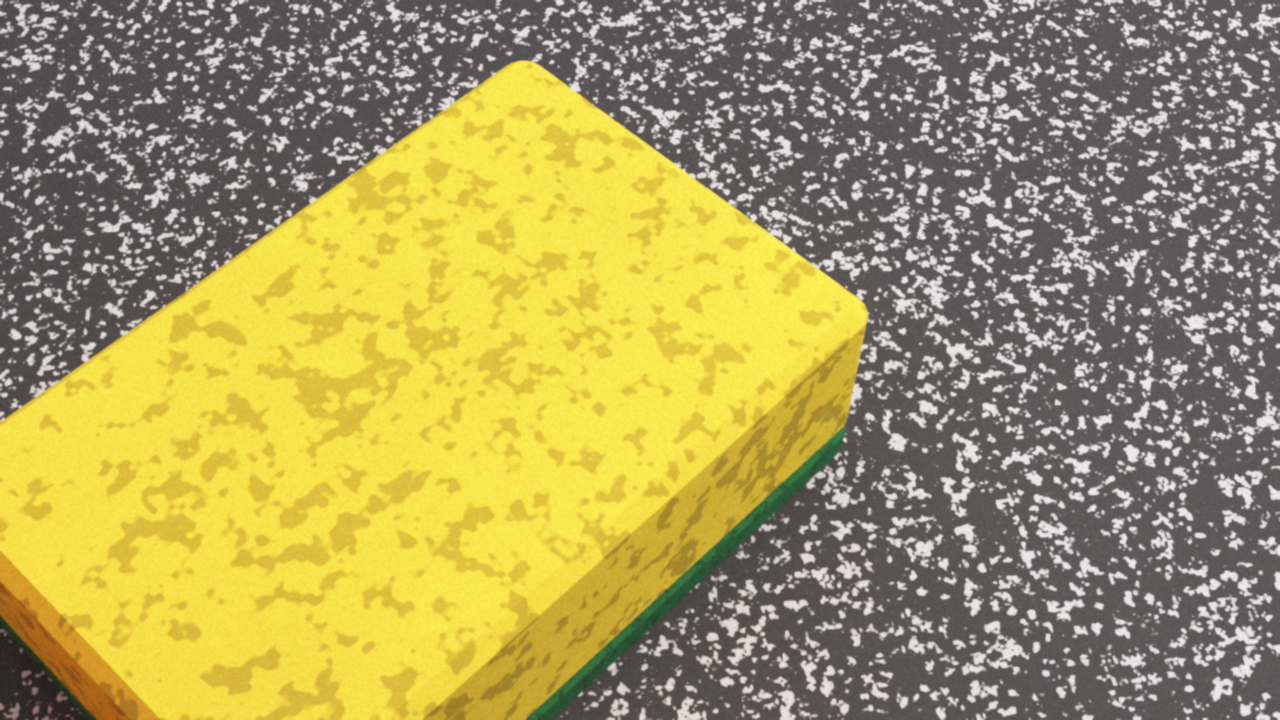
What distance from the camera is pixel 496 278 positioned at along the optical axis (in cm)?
23.1

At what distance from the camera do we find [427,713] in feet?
0.652

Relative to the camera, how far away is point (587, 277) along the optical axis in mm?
232

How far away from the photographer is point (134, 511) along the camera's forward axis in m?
0.211

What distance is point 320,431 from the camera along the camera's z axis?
21.7 cm

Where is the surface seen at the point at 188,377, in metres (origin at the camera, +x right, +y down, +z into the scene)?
(-0.055, 0.002, 0.222)

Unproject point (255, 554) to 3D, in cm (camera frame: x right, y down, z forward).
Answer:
(-4.4, 2.2, 20.8)

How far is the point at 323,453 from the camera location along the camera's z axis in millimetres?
216

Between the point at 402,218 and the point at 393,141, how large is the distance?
55mm

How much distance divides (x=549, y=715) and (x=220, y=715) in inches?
1.88

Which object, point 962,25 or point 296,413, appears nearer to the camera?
point 296,413

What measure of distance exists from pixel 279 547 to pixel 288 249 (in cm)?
4.4

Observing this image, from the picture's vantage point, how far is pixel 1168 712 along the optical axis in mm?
234

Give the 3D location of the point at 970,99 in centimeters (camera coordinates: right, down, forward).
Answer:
(5.4, -4.2, 29.6)

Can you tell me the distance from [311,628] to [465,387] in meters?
0.036

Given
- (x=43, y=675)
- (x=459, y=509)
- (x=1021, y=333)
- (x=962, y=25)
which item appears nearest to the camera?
(x=459, y=509)

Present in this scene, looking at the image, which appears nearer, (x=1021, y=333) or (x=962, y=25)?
(x=1021, y=333)

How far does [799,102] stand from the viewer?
0.295 meters

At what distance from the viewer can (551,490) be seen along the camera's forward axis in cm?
21.3

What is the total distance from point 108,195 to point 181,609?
0.099 metres

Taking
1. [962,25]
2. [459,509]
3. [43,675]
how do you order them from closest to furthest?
[459,509]
[43,675]
[962,25]

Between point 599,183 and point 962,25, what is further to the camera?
point 962,25
